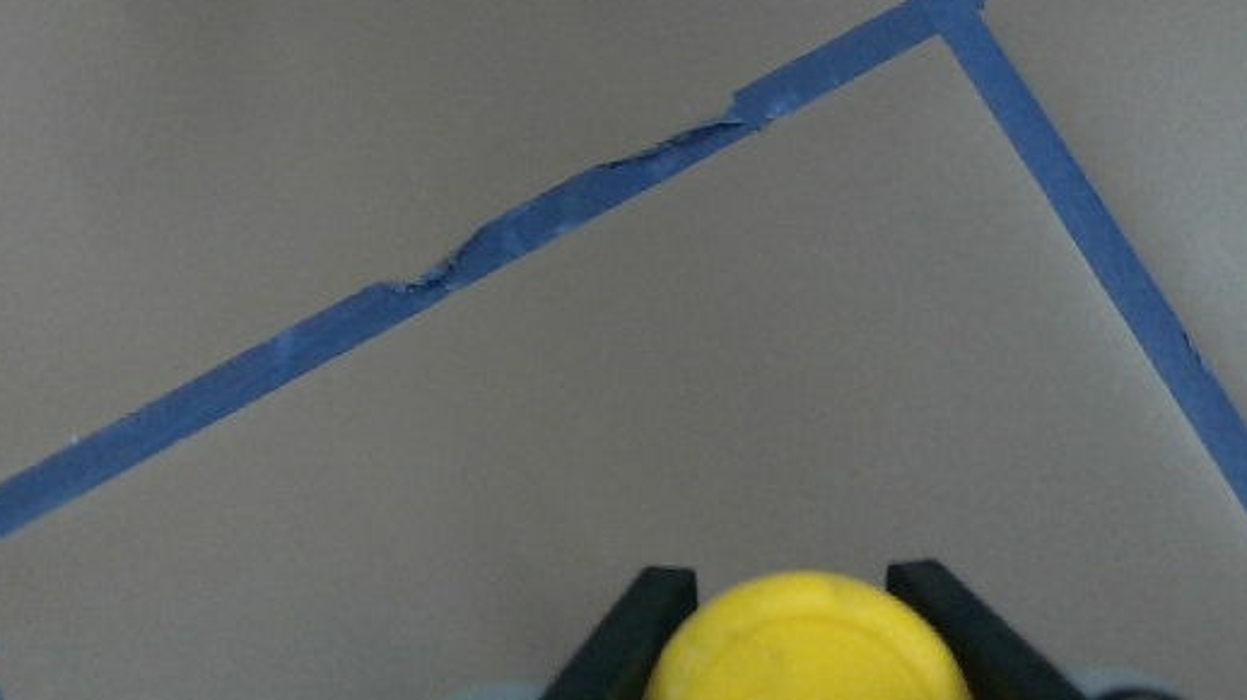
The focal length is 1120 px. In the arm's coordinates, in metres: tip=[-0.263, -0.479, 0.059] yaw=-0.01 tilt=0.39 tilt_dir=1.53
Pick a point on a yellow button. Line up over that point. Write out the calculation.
Yellow button: pixel (804, 684)
Going straight down, the gripper lands at: (786, 618)
Gap right in the image ≈ 0.000 m
Gap up in the image ≈ -0.005 m
Image right, in the arm's axes = (cos(yaw), sin(yaw)) = (cos(-0.01), sin(-0.01)) = (1.000, -0.010)
Image up, in the arm's axes = (-sin(yaw), cos(yaw)) = (0.010, 1.000)
Move = gap right * image right + gap up * image up = 0.000 * (1.000, -0.010) + (-0.005) * (0.010, 1.000) = (0.000, -0.005) m
New position = tip + move = (-0.263, -0.479) + (0.000, -0.005) = (-0.263, -0.484) m
Length of the move = sqrt(0.000^2 + (-0.005)^2) = 0.005 m
Already lined up (within 0.02 m)? 0.005 < 0.02, so yes
